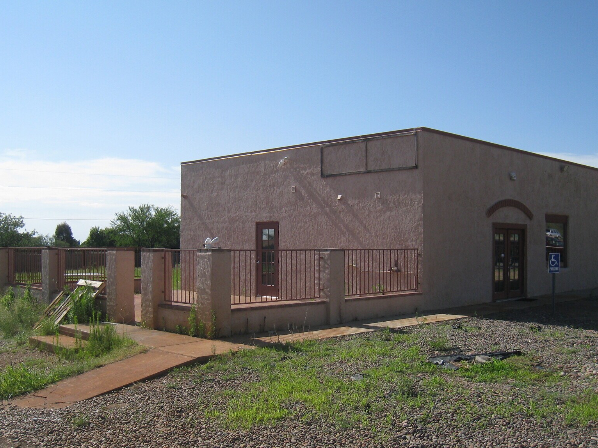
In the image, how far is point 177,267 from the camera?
11.0m

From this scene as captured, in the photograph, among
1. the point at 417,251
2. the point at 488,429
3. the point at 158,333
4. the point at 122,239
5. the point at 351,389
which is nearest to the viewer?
the point at 488,429

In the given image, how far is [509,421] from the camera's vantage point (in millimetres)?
5329

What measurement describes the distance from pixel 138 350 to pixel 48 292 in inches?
261

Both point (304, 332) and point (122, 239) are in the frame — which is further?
point (122, 239)

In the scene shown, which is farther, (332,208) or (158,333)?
(332,208)

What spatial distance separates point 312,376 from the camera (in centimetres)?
694

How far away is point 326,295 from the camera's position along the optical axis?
1104cm

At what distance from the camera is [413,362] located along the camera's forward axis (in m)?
7.61

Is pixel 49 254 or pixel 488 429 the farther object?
pixel 49 254

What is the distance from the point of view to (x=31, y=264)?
50.3ft

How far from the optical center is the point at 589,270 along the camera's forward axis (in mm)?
19569

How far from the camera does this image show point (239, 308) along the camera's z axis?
967cm

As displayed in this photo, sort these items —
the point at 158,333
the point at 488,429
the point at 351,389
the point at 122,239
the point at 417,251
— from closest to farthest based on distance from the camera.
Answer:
the point at 488,429
the point at 351,389
the point at 158,333
the point at 417,251
the point at 122,239

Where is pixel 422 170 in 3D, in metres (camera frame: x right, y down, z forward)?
(2.87, -1.24, 13.01)

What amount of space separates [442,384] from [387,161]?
26.3 ft

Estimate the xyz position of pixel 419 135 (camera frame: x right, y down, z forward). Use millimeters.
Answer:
(2802, -2080, 13077)

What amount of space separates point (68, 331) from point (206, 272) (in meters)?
3.41

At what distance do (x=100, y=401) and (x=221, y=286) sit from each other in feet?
10.2

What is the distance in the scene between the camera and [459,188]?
1396 cm

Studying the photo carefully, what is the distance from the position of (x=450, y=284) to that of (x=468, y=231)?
5.04 feet

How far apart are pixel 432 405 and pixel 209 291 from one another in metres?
4.50

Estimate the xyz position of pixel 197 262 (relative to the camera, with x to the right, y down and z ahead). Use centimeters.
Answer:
(-174, 66, 947)
